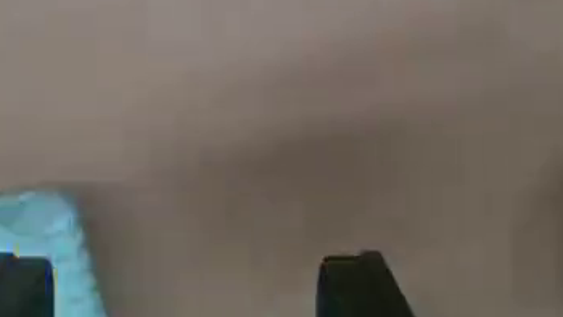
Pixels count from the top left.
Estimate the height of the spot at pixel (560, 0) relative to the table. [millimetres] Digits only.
0
